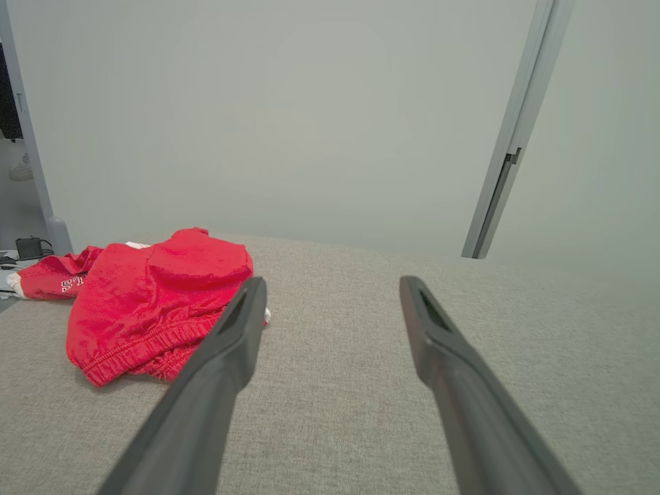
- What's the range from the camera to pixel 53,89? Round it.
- about 27 inches
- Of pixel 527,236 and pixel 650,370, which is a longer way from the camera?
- pixel 527,236
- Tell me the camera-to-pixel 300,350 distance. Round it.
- about 11 inches
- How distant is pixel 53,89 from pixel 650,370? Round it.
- about 41 inches
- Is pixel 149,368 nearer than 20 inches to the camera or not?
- yep
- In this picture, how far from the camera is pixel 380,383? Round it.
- about 10 inches
